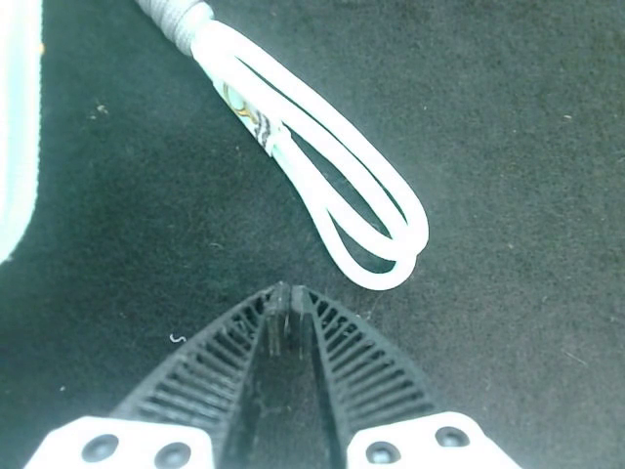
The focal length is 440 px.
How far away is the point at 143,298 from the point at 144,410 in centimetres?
6.2

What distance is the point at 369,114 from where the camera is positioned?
153mm

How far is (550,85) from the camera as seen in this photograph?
0.521 feet

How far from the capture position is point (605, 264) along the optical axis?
0.502 ft

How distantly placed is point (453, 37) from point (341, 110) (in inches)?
1.95

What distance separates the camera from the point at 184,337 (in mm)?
140

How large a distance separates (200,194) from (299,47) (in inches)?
2.42

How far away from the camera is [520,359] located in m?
0.147

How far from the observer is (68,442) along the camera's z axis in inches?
2.84

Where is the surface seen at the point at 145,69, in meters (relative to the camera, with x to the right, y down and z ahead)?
(-0.059, -0.055, 0.148)

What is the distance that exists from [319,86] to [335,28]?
0.022m

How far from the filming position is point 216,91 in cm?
14.9

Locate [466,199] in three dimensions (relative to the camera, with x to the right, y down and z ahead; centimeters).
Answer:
(4.9, -1.2, 15.2)

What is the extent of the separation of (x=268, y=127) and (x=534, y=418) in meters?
0.129

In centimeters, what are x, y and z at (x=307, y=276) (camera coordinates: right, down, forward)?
(-0.5, 1.4, 14.5)

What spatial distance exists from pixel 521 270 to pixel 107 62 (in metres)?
0.156

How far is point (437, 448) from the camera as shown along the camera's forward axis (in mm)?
73

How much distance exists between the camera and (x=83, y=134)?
0.471ft
